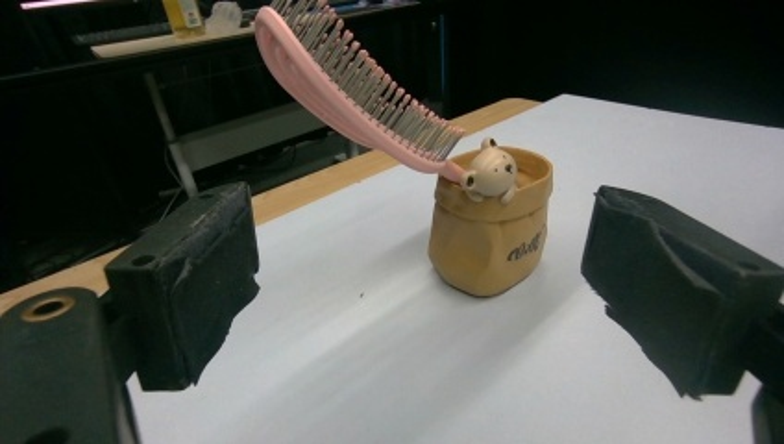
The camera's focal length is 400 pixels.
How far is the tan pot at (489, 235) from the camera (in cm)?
26.8
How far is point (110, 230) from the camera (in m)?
1.461
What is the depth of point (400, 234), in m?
0.348
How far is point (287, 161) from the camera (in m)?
2.112
